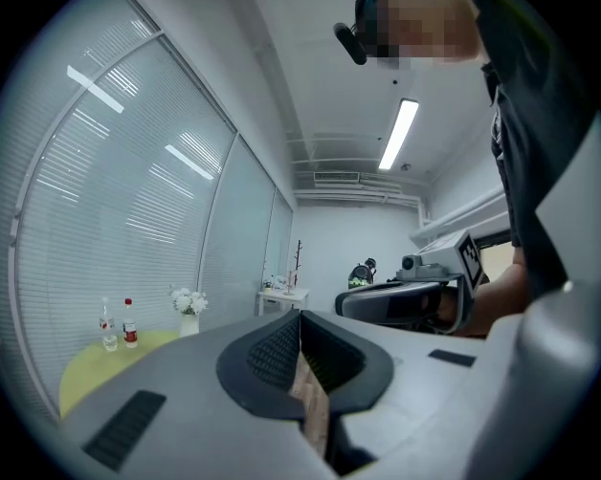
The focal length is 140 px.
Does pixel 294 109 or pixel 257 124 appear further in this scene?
pixel 294 109

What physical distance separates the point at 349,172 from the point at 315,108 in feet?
4.283

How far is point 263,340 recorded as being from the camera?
65 mm

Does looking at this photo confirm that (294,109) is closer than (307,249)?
Yes

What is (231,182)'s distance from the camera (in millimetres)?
1219

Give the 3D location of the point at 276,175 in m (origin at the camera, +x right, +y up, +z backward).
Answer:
(-0.385, 1.025, -2.149)

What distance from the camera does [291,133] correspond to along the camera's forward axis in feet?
7.750

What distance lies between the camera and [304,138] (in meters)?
2.322

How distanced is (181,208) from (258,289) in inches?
56.55

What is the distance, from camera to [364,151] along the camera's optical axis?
2.443m

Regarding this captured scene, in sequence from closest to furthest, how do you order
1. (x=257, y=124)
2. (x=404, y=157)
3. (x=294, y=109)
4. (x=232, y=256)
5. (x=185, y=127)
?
(x=185, y=127) < (x=232, y=256) < (x=257, y=124) < (x=294, y=109) < (x=404, y=157)

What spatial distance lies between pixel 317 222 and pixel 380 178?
1731 mm

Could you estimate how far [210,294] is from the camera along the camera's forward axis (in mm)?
1049

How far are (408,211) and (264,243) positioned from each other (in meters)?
3.358

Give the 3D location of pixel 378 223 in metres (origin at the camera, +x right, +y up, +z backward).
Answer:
(1.791, 0.382, -3.073)

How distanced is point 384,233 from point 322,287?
1.818m

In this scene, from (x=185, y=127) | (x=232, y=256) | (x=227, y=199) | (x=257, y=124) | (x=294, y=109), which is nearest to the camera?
(x=185, y=127)

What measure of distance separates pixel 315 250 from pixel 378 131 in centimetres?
262.2

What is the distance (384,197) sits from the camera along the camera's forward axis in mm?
2810

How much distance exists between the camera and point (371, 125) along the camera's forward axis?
1.876 metres

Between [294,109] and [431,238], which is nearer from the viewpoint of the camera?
[294,109]

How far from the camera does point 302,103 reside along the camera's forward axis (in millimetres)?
1682

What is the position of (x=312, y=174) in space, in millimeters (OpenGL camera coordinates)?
(278, 1516, -3148)
